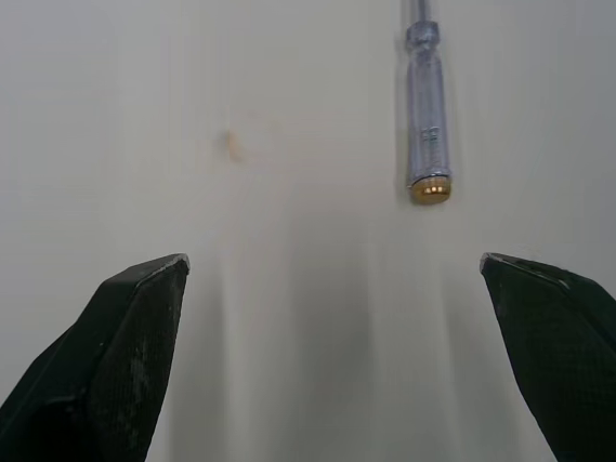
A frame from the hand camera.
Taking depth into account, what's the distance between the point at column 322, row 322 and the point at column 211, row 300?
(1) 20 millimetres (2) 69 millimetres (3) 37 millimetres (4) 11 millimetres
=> (3)
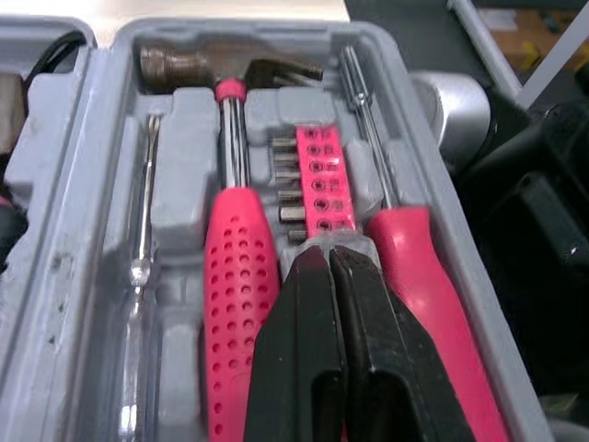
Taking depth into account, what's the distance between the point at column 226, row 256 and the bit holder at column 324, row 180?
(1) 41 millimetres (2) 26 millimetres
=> (1)
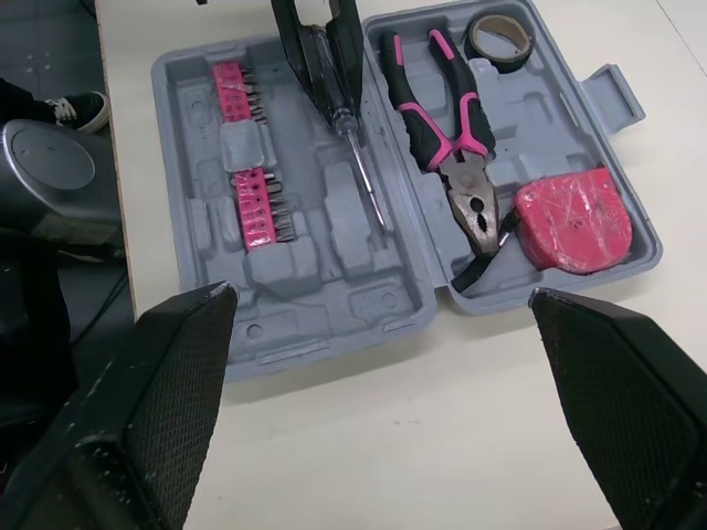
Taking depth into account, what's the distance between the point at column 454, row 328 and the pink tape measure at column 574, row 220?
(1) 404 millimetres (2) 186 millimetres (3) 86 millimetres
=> (3)
